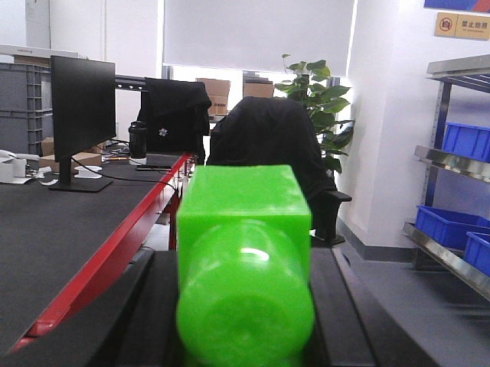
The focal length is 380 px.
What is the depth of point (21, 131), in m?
1.78
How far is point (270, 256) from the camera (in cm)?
7.8
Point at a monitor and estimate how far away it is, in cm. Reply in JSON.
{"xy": [82, 83], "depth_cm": 126.9}
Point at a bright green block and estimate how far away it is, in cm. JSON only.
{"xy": [246, 313], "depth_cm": 7.5}
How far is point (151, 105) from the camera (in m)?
2.08
